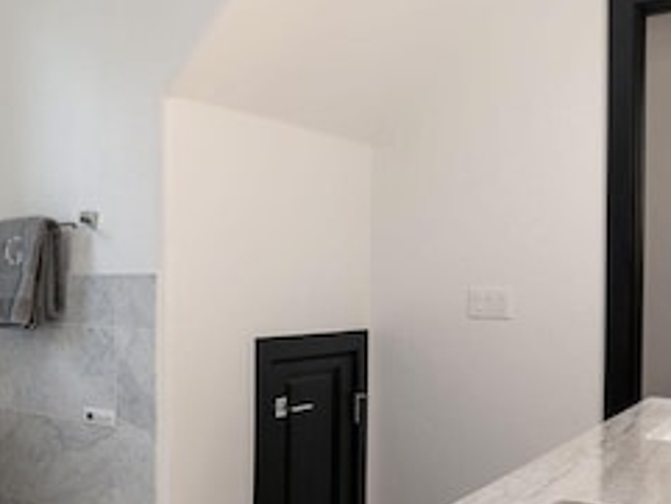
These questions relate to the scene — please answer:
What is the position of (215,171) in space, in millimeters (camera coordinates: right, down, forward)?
(-381, -246, 2418)

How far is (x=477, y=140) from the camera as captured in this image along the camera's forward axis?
3.06 meters

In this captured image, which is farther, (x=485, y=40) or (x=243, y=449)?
(x=485, y=40)

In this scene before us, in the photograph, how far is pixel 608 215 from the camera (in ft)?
9.30

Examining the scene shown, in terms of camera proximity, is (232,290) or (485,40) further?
(485,40)

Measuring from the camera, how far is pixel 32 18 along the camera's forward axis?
2.53m

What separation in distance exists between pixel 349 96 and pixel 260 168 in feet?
1.55

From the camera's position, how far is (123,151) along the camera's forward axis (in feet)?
7.54

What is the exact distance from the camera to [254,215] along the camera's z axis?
8.49ft

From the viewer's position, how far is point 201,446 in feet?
7.70

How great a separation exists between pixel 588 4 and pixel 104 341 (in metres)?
1.98

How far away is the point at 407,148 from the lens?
3190 millimetres

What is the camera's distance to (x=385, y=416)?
3.21m

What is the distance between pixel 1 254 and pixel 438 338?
164cm

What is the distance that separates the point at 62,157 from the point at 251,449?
113 cm

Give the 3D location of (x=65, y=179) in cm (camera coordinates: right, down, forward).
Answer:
(-87, -23, 243)

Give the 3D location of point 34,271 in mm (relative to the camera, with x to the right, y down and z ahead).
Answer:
(-933, 59, 2311)

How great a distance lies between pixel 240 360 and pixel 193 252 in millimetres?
414

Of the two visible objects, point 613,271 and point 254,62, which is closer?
point 254,62

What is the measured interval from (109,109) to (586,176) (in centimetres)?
161

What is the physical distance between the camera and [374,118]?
3.10 metres
